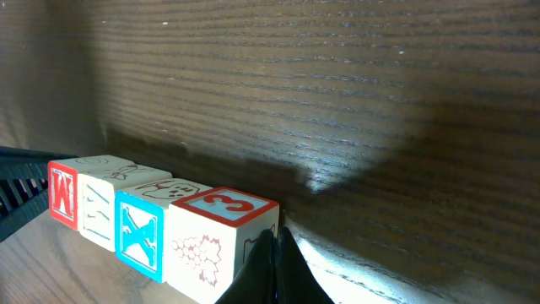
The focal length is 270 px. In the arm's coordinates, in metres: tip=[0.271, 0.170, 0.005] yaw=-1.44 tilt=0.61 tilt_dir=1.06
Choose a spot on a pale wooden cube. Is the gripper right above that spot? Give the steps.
Pale wooden cube: pixel (218, 219)
Going straight down, the gripper lands at: (266, 251)
Gap right in the picture ≈ -0.010 m
Gap up in the picture ≈ 0.013 m
Picture right, in the arm's axes = (cos(yaw), sin(yaw)) = (cos(-1.44), sin(-1.44)) = (0.130, -0.991)
Picture up, in the arm's axes = (-sin(yaw), cos(yaw)) = (0.991, 0.130)
Move = gap right * picture right + gap up * picture up = -0.010 * (0.130, -0.991) + 0.013 * (0.991, 0.130) = (0.012, 0.012) m
Goal = tip + move = (0.271, 0.170) + (0.012, 0.012) = (0.283, 0.182) m
Length of the move = sqrt(0.012^2 + 0.012^2) = 0.017 m
Lined up (within 0.02 m)? 0.017 < 0.02, so yes
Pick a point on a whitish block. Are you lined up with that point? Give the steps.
Whitish block: pixel (145, 199)
Going straight down, the gripper lands at: (266, 251)
Gap right in the picture ≈ -0.043 m
Gap up in the picture ≈ 0.016 m
Picture right, in the arm's axes = (cos(yaw), sin(yaw)) = (cos(-1.44), sin(-1.44)) = (0.130, -0.991)
Picture up, in the arm's axes = (-sin(yaw), cos(yaw)) = (0.991, 0.130)
Move = gap right * picture right + gap up * picture up = -0.043 * (0.130, -0.991) + 0.016 * (0.991, 0.130) = (0.010, 0.045) m
Goal = tip + move = (0.271, 0.170) + (0.010, 0.045) = (0.281, 0.215) m
Length of the move = sqrt(0.010^2 + 0.045^2) = 0.046 m
Lined up (within 0.02 m)? 0.046 >= 0.02, so no
